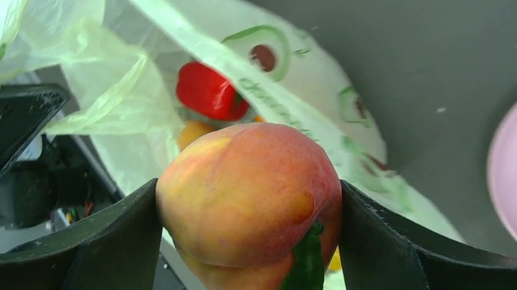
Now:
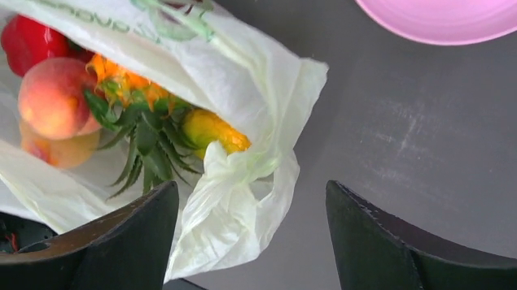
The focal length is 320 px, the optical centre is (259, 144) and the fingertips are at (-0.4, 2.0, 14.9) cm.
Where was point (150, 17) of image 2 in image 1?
[349, 163]
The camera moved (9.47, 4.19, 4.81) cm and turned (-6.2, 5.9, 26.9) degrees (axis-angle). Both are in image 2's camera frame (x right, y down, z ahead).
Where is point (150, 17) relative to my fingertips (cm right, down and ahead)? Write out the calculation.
Match in image 1: (349, 163)
Lens distortion: small
Without the rotation = (349, 163) rotated by (6.2, -5.9, -26.9) degrees = (307, 95)
Shift in x = 307 - 150 = 157 px
Pixels from centre = 307 - 259 = 48 px
Depth = (focal length * move right - pixels from centre * move ahead) / shift = (320 * 9.47 - 48 * 4.81) / 157 = (3030.4 - 230.88) / 157 = 2799.52 / 157 = 17.8 cm
Right of the camera = (x - centre x) * depth / focal length = (150 - 259) * 17.8 / 320 = -6.1 cm
Down from the camera = (y - centre y) * depth / focal length = (17 - 144) * 17.8 / 320 = -7.1 cm
From the fingertips = (right, down, depth) - fingertips = (-6.1, -7.1, 17.8) - (-0.4, 2.0, 14.9) = (-5.7, -9.1, 2.9) cm
If I closed now, would that point be between the fingertips? no
